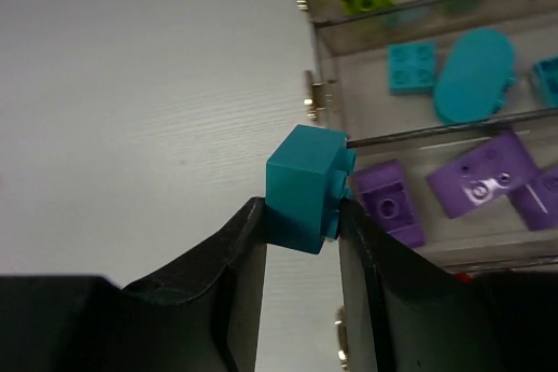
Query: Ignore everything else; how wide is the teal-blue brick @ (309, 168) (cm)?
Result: Approximately 2.7 cm
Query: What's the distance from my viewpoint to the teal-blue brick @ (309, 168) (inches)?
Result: Approximately 5.2 in
